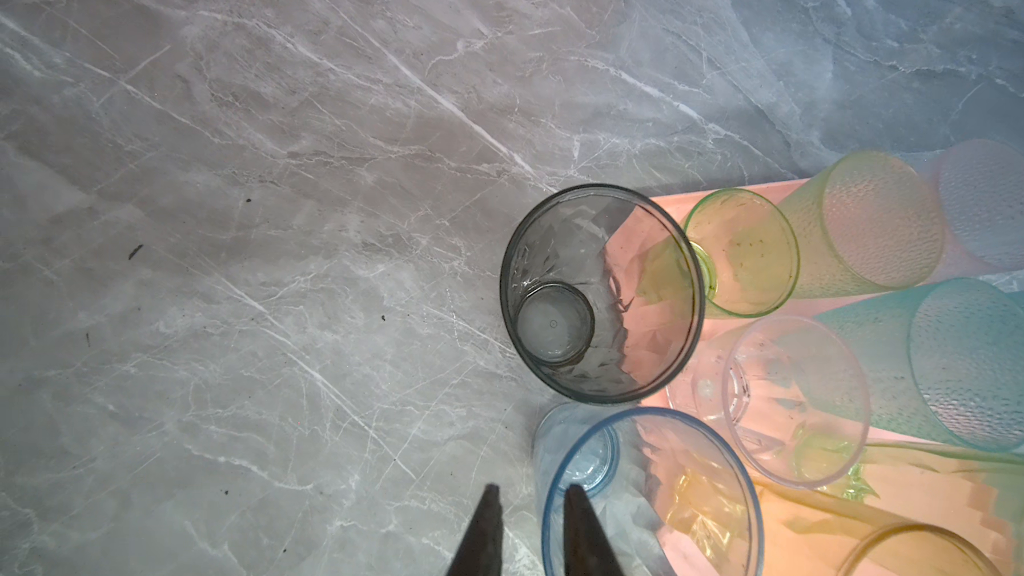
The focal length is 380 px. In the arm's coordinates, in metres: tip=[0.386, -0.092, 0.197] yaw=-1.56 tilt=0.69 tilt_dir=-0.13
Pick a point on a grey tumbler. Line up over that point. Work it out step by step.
Grey tumbler: pixel (599, 291)
Where the gripper would land: (507, 423)
Error right in the picture ≈ 0.069 m
Error up in the picture ≈ 0.089 m
Picture right, in the arm's axes = (cos(yaw), sin(yaw)) = (cos(-1.56), sin(-1.56)) = (0.011, -1.000)
Picture up, in the arm's axes = (-sin(yaw), cos(yaw)) = (1.000, 0.011)
Move = error right * picture right + error up * picture up = 0.069 * (0.011, -1.000) + 0.089 * (1.000, 0.011) = (0.090, -0.068) m
New position = tip + move = (0.386, -0.092) + (0.090, -0.068) = (0.476, -0.160) m
Distance to move = sqrt(0.090^2 + (-0.068)^2) = 0.113 m
Lined up before the move (within 0.02 m)? 0.113 >= 0.02, so no
